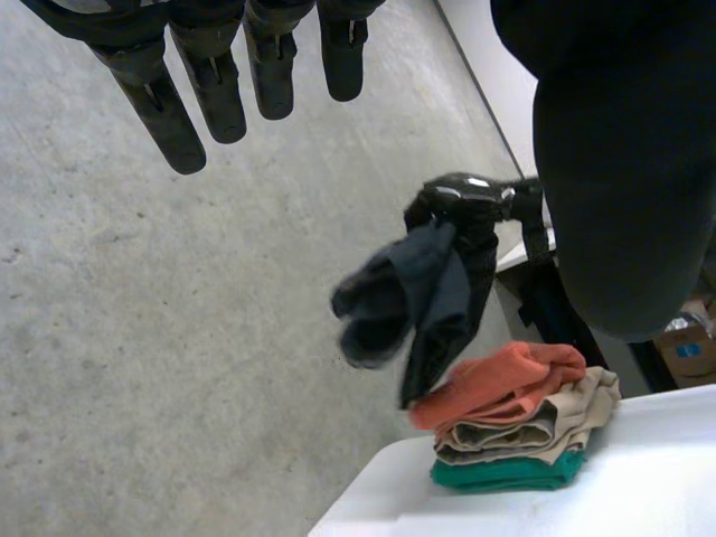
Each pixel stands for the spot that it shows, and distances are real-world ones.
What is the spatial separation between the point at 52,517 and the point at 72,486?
3.4 centimetres

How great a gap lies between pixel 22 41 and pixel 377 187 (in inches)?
34.09

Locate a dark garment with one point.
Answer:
[420, 303]

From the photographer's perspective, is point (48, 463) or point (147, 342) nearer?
point (48, 463)

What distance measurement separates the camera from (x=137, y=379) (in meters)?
0.62

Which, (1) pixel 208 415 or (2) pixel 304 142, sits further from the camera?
(2) pixel 304 142

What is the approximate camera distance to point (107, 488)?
54.5 cm

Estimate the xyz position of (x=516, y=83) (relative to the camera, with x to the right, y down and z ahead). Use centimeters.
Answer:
(80.4, -96.9, 223.5)

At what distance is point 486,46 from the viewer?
7.472ft

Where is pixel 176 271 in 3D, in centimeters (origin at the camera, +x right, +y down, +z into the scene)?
(-30.3, -0.2, 72.5)

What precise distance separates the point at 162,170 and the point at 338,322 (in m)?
0.46

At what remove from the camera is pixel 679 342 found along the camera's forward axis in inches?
61.41

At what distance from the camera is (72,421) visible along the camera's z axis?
542mm

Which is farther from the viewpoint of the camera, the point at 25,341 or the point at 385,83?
the point at 385,83

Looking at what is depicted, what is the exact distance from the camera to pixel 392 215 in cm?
131.9

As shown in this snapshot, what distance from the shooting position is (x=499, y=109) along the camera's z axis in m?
2.31

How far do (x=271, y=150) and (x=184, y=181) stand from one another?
0.881ft

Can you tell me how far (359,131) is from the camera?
1358mm
